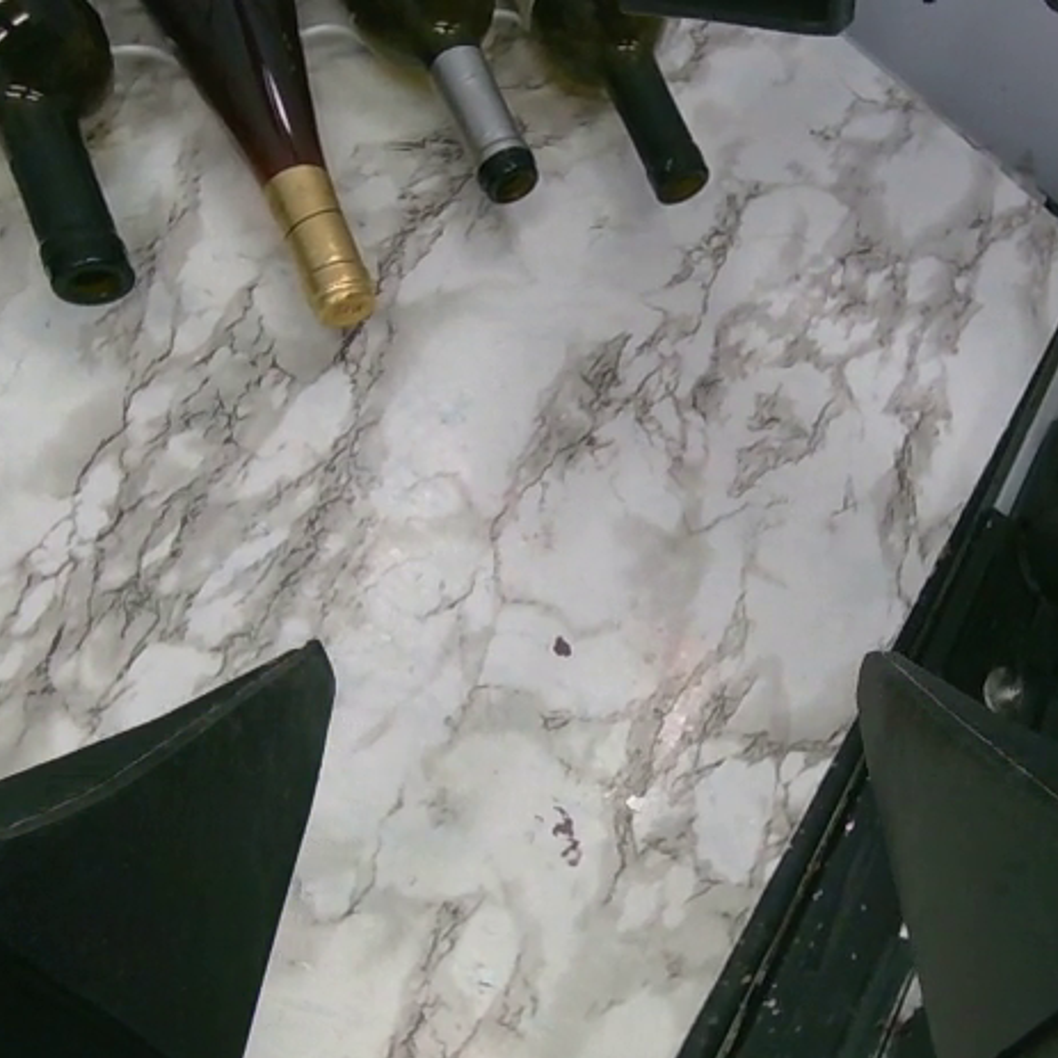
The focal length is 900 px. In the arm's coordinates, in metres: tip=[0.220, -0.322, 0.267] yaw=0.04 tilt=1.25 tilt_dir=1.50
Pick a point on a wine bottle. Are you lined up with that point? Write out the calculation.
Wine bottle: pixel (435, 35)
Going straight down, the gripper lands at: (433, 804)
Gap right in the image ≈ -0.031 m
Gap up in the image ≈ 0.343 m
Image right, in the arm's axes = (cos(yaw), sin(yaw)) = (cos(0.04), sin(0.04)) = (0.999, 0.040)
Image up, in the arm's axes = (-sin(yaw), cos(yaw)) = (-0.040, 0.999)
Move = gap right × image right + gap up × image up = -0.031 × (0.999, 0.040) + 0.343 × (-0.040, 0.999) = (-0.045, 0.341) m
New position = tip + move = (0.220, -0.322) + (-0.045, 0.341) = (0.175, 0.019) m
Distance to move = √((-0.045)² + 0.341²) = 0.344 m
Lined up (within 0.02 m)? 0.344 ≥ 0.02, so no
